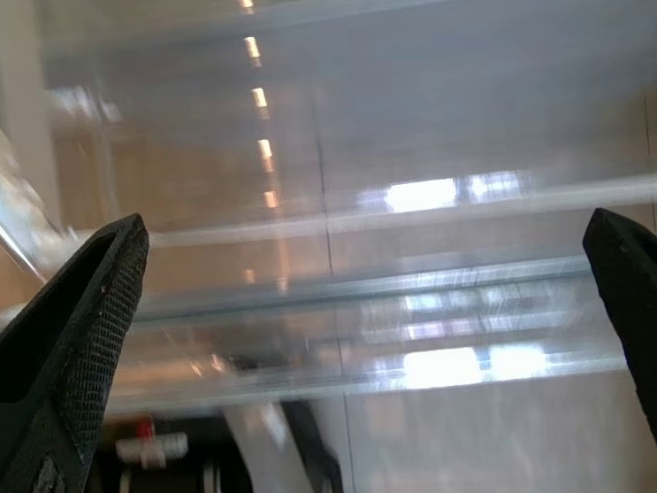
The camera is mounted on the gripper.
Query: What's the z-distance of the spot at pixel (x=53, y=5) from the camera (centimetres)? No need to be exact. Format: JSON
Result: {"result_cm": 35}
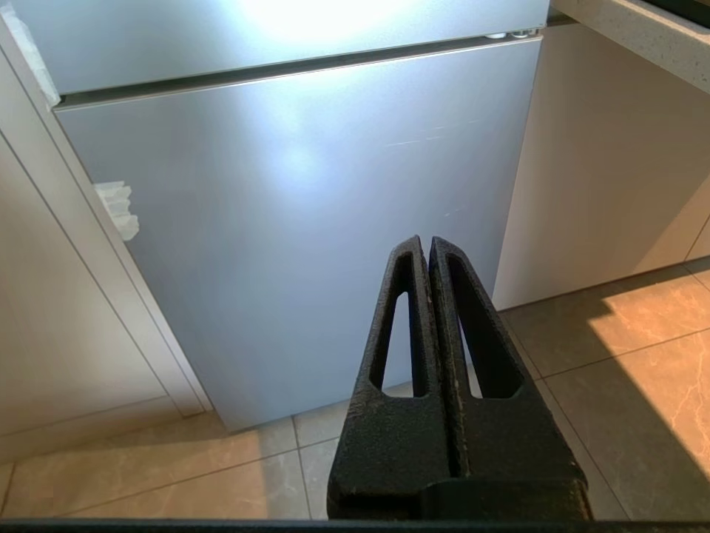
Query: What's the z-distance of the spot at pixel (x=691, y=249) from the camera (centimetres)? No need to be exact. Format: JSON
Result: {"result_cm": 121}
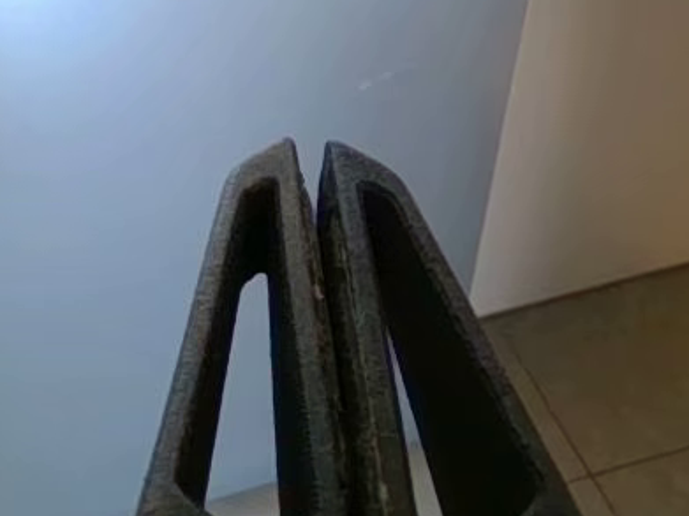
Query: What's the z-distance of the spot at pixel (x=66, y=349) from the camera (centimetres)? No need to be exact. Format: JSON
Result: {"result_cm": 91}
